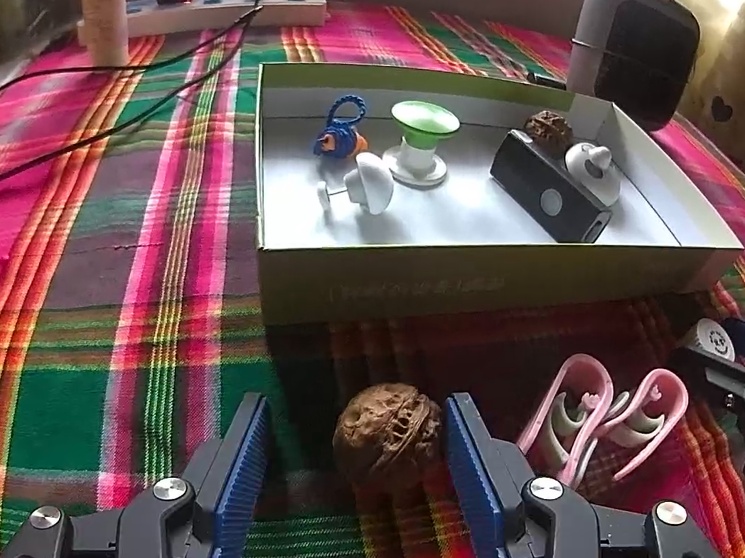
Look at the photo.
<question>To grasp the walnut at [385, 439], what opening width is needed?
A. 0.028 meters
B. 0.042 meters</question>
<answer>A. 0.028 meters</answer>
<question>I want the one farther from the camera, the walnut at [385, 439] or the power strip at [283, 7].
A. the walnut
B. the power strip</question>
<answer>B. the power strip</answer>
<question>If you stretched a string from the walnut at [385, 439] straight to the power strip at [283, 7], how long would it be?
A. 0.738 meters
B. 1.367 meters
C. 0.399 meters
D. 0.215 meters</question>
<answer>C. 0.399 meters</answer>
